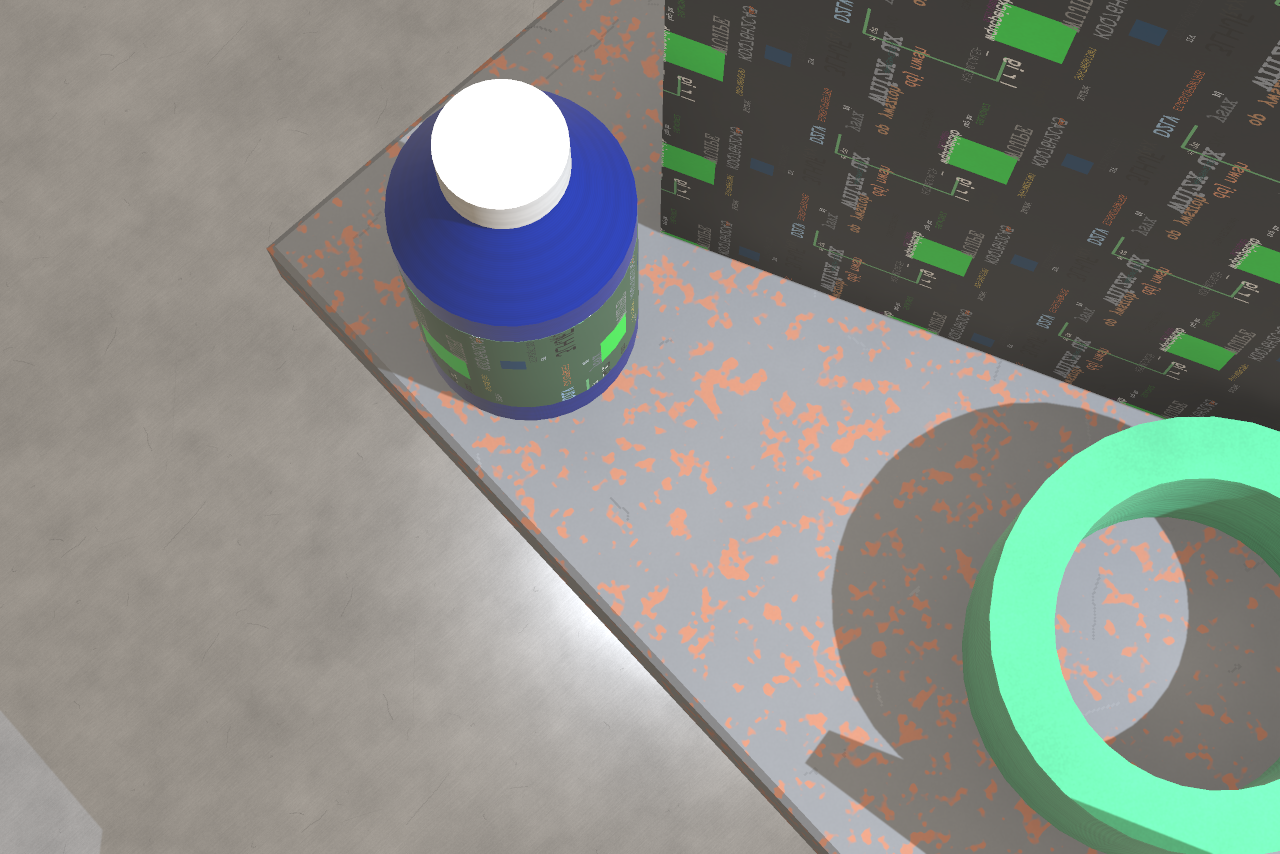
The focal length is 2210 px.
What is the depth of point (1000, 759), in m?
0.564
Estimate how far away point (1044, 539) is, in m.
0.539
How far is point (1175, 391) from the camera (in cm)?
57.0
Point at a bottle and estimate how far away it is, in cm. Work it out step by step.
Position in the image: (518, 248)
Edge pixels: (405, 287), (637, 209)
Size in pixels = sqrt((637 - 405)^2 + (287 - 209)^2) = 245 px
Real size: about 5.7 cm
Distance from the camera = focal length * real size / size in pixels = 2210 * 5.7 / 245 = 51.4 cm
